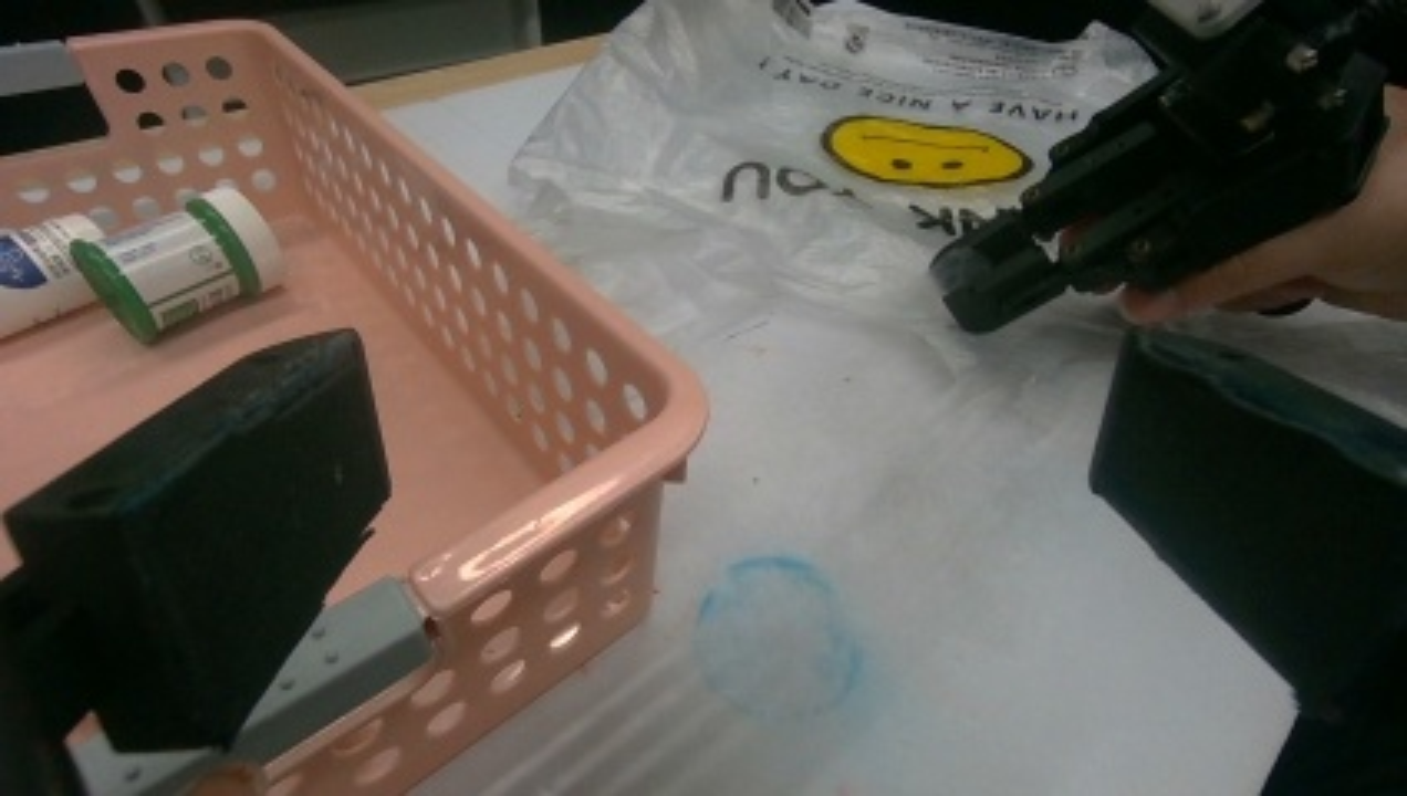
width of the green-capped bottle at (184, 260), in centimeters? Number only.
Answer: 3.4
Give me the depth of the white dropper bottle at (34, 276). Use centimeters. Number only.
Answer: 25.3
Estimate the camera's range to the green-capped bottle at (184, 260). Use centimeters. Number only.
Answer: 25.5
